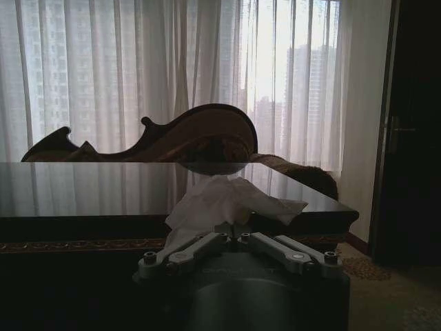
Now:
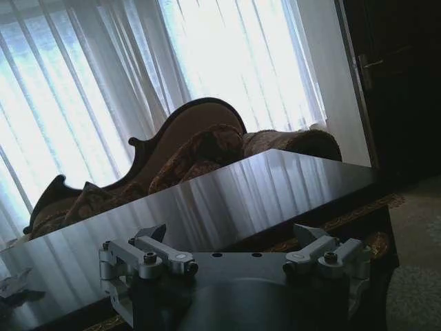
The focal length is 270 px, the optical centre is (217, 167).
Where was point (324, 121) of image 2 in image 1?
[340, 172]
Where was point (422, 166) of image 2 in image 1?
[420, 250]
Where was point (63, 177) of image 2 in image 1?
[68, 130]
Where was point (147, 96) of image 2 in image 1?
[178, 86]
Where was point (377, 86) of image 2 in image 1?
[401, 153]
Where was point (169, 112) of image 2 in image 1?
[192, 107]
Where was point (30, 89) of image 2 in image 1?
[74, 41]
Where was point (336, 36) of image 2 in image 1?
[377, 91]
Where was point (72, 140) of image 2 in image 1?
[93, 101]
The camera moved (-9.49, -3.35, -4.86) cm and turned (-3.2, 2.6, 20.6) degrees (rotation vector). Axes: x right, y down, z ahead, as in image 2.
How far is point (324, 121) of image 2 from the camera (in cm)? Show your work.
In image 1: (340, 172)
Lens distortion: small
With the camera's turn undone = (340, 172) rotated by (3.2, -2.6, -20.6) degrees = (318, 116)
Disparity in x = 318 - 324 = -6 px, too small to triangulate
Estimated depth ≈ 285.1 cm
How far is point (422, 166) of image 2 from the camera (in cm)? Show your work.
In image 1: (420, 250)
Lens distortion: small
With the camera's turn undone = (420, 250) rotated by (3.2, -2.6, -20.6) degrees = (413, 161)
Disparity in x = 413 - 422 = -9 px, too small to triangulate
Estimated depth ≈ 191.1 cm
